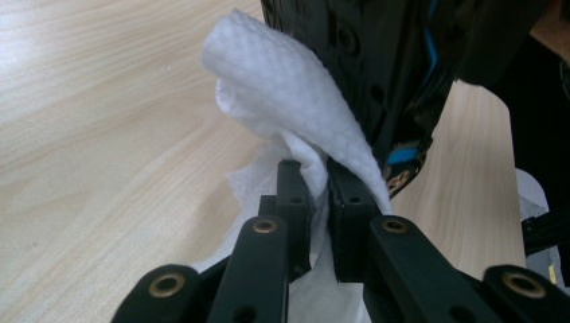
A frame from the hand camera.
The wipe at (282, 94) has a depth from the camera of 89 mm.
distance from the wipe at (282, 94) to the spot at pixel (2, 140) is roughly 135 mm
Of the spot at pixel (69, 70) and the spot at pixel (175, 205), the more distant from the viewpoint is the spot at pixel (69, 70).
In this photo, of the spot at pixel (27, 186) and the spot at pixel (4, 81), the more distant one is the spot at pixel (4, 81).
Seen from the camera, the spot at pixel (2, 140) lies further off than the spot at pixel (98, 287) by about 20 mm.
